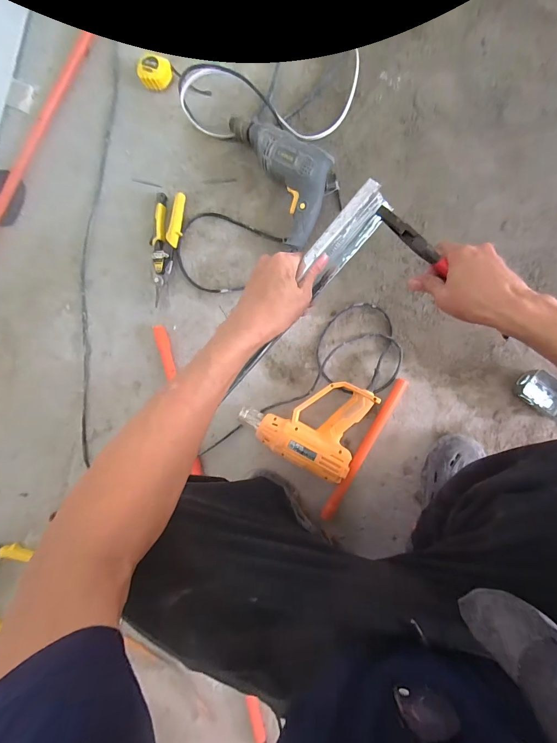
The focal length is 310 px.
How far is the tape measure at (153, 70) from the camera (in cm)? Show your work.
Endpoints: (153, 54), (153, 91)
Real size ≈ 8.5 cm
Apparent size = 91 - 54 = 37 px
Distance from the camera = focal length · real size / apparent size = 310 · 8.5 / 37 = 71.2 cm
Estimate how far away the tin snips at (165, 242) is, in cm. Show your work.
Endpoints: (171, 204), (157, 305)
Real size ≈ 22.5 cm
Apparent size = √((171 - 157)² + (305 - 204)²) = 102 px
Distance from the camera = focal length · real size / apparent size = 310 · 22.5 / 102 = 68.4 cm
